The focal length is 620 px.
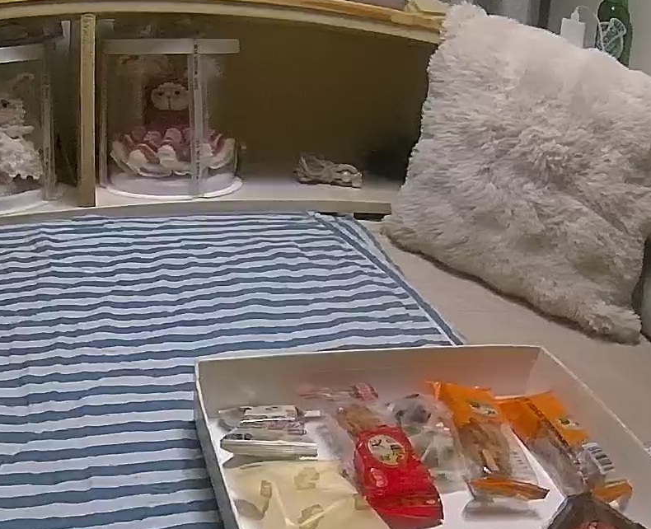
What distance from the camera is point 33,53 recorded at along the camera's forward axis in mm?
676

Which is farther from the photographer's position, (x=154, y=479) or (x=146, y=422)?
(x=146, y=422)

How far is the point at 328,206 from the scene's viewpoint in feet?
2.92

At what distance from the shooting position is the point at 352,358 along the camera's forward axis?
0.48 metres

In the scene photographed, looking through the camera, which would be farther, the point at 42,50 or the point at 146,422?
the point at 42,50

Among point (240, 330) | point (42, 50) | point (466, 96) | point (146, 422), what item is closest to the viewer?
point (146, 422)

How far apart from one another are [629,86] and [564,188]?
0.615 feet

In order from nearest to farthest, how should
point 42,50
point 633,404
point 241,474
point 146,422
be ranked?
point 241,474, point 146,422, point 633,404, point 42,50

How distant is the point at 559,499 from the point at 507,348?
15.2 centimetres

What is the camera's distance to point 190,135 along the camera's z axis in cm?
77.9

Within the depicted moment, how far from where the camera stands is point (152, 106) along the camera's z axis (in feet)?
2.74

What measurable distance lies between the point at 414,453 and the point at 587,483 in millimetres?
142

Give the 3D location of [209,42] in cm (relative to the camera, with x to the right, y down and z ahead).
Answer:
(-13.3, -29.3, 75.2)

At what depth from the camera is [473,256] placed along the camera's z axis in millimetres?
783

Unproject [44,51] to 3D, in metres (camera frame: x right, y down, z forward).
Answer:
(-0.328, -0.288, 0.690)

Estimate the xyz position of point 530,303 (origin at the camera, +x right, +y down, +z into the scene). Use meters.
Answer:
(0.270, 0.039, 0.783)

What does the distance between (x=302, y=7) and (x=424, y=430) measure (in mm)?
557

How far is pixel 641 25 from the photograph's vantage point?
3.793 feet

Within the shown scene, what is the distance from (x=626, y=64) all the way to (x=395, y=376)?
42.57 inches

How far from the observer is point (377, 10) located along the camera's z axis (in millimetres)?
795

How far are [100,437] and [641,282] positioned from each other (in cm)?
72.8

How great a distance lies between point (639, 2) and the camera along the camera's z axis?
1.15 metres
